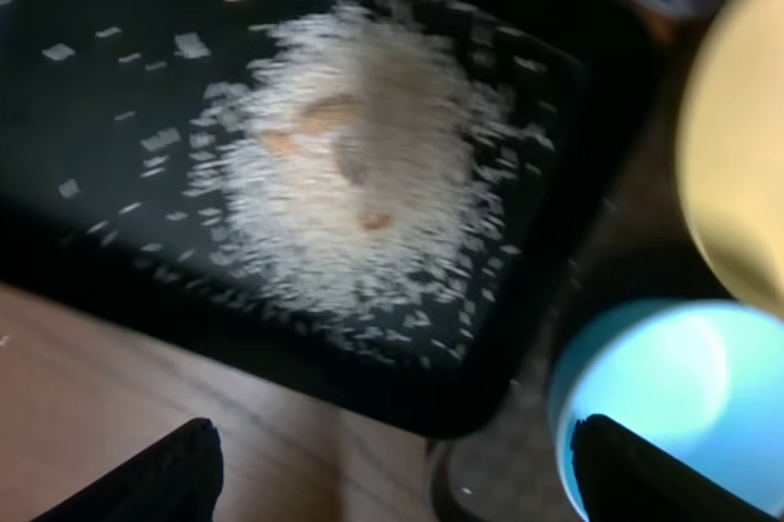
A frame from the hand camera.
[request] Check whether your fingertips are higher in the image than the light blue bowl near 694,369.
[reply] No.
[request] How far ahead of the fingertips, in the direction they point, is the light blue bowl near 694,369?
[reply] 13.4 centimetres more.
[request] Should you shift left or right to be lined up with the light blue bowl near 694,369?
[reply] I'd say right.
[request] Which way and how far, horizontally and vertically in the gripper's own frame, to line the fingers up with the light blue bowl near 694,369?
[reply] The gripper should go 15.8 centimetres to the right and 8.6 centimetres down.
